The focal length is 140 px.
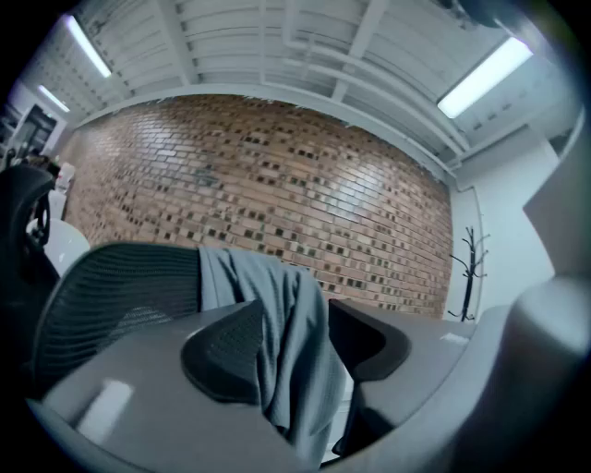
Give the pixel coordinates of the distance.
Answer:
[468,269]

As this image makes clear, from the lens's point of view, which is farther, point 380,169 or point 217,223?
point 380,169

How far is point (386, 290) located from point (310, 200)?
857 millimetres

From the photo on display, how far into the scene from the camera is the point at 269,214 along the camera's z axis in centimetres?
85.2

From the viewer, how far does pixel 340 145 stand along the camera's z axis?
3.293ft

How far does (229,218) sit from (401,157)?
1650 millimetres

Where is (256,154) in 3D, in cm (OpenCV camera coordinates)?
(-26.9, -56.7, 90.1)

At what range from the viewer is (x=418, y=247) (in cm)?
96.8

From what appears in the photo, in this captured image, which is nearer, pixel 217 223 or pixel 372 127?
pixel 217 223

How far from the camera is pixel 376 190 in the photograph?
38.63 inches

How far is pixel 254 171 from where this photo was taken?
88.1 centimetres

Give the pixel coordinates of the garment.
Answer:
(276, 287)

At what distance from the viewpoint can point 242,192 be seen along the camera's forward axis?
0.852m

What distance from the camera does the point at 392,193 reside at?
1003mm

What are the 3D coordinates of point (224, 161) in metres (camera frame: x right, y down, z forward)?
(-0.491, -0.518, 0.868)

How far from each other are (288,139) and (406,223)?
1.177m

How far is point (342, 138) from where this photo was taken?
3.347ft

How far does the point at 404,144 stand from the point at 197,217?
76.26 inches
